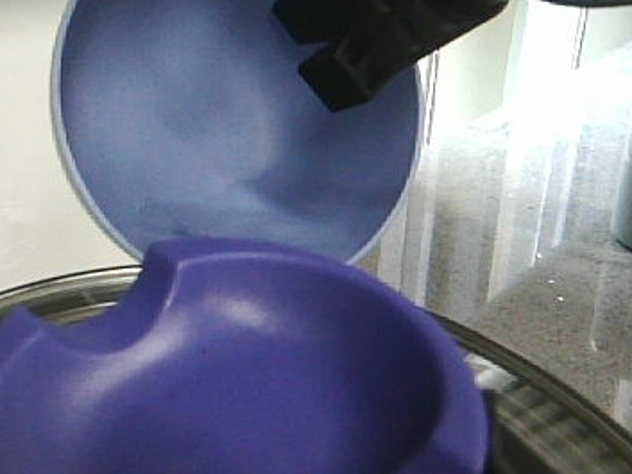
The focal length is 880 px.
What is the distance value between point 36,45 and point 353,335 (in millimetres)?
478

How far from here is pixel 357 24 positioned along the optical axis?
296mm

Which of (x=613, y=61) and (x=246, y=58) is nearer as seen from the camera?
(x=246, y=58)

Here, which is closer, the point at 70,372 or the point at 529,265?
the point at 70,372

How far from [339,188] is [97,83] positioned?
0.106 metres

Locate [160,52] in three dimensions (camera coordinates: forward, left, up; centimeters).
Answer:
(34.9, 6.3, 7.4)

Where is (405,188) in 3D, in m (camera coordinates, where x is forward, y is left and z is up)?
(0.344, -0.034, 0.019)

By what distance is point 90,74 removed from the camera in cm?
32.5

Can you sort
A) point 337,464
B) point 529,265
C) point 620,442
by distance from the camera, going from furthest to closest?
point 529,265 → point 620,442 → point 337,464

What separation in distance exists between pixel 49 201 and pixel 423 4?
361 mm

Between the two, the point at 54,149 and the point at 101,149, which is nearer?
the point at 101,149

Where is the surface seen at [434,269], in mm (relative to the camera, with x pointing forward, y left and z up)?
(756, -98, -26)

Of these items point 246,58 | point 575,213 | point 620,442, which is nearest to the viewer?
point 620,442

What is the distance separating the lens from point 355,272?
4.14 inches

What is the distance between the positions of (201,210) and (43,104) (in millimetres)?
240

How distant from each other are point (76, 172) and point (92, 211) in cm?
1.5

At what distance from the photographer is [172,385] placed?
0.093 m

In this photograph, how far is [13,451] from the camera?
82 millimetres

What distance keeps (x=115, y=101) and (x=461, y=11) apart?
5.33 inches

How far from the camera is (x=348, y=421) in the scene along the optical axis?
0.308 feet

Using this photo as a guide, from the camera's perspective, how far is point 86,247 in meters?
0.616

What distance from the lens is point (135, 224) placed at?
32.6 cm

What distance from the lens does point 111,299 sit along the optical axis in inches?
11.44
